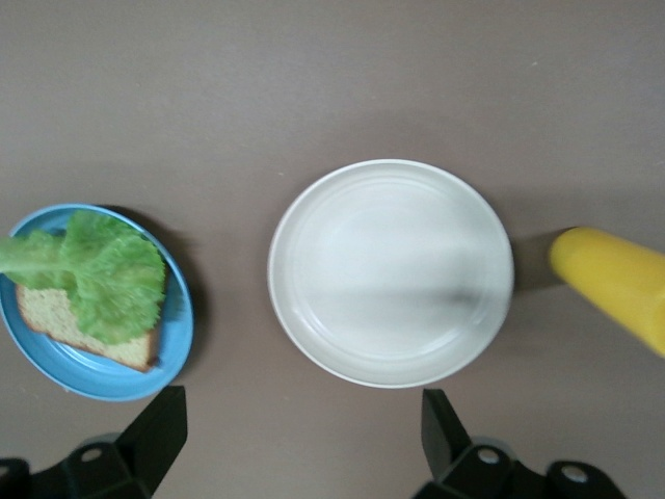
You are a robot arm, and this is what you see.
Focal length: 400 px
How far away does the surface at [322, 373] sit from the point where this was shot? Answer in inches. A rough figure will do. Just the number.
15

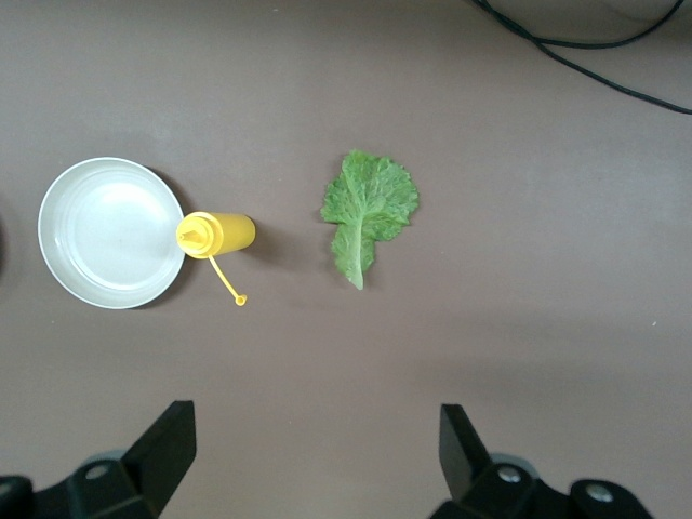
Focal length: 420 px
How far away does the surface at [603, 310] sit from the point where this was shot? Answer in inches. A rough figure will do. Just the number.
22

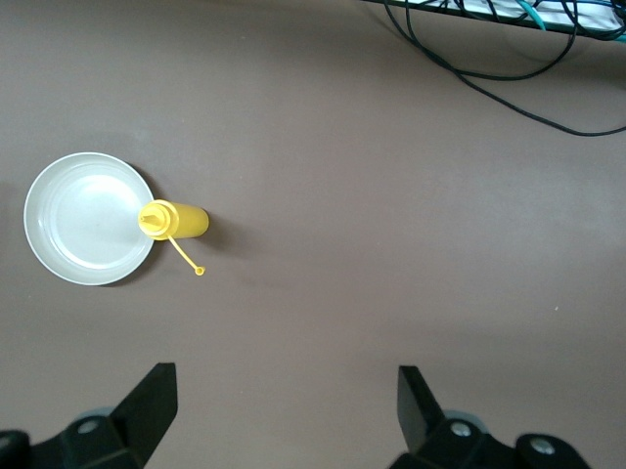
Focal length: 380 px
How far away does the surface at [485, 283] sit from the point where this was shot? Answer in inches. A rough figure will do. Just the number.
23

